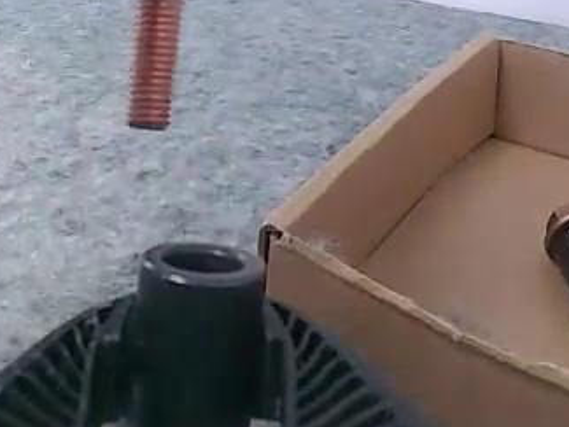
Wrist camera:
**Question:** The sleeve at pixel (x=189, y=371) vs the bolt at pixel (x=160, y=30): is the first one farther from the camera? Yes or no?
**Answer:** no

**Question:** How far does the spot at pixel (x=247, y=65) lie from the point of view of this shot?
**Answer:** about 41.1 centimeters

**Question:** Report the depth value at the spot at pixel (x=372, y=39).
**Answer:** about 43.9 centimeters

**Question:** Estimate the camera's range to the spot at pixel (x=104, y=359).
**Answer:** about 11.3 centimeters

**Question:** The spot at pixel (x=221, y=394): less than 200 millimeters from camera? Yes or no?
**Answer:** yes

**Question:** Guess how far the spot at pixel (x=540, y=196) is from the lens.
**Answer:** about 33.4 centimeters

